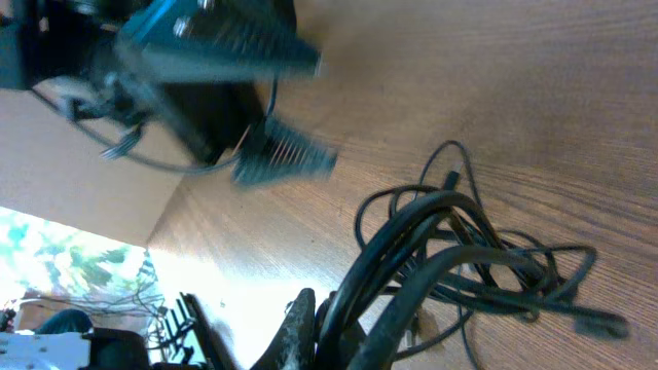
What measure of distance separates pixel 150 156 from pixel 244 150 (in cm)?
68.2

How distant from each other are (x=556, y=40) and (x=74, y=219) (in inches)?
37.34

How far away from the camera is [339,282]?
36.5cm

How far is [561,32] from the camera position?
309mm

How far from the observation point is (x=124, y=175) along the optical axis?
2.644 feet

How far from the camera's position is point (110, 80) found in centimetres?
20.9

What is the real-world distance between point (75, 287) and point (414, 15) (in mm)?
2950

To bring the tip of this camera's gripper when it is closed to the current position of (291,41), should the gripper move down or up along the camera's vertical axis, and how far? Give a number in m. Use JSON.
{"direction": "up", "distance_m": 0.104}

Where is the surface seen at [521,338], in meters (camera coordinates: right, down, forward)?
(0.137, 0.109, 0.232)

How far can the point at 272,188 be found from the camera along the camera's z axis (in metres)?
0.541

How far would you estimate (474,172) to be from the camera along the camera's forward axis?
0.310m

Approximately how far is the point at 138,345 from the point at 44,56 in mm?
312

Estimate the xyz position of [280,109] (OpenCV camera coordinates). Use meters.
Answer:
(-0.089, -0.144, 0.647)

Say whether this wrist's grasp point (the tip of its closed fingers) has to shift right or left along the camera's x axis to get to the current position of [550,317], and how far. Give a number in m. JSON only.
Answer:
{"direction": "right", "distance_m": 0.153}

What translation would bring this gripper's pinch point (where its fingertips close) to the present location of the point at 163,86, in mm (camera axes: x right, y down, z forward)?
(-84, -85, 77)

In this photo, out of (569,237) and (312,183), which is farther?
(312,183)

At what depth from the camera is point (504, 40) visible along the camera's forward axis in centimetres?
35.0

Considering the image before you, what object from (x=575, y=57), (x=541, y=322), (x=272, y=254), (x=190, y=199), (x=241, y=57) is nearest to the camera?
(x=241, y=57)

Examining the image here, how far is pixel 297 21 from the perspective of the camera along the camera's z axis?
30.73 inches

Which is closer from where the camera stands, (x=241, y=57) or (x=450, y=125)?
(x=241, y=57)

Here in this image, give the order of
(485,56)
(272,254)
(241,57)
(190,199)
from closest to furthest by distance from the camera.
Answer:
(241,57) < (485,56) < (272,254) < (190,199)

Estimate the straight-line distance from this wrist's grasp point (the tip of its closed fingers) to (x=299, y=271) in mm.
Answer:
332

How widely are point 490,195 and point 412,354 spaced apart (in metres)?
0.150

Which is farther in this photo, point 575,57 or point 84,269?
point 84,269

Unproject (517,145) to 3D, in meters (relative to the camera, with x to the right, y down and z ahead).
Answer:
(0.169, -0.034, 0.293)

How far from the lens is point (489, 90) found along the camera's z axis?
33.6 centimetres

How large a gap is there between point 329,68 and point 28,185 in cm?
68.5
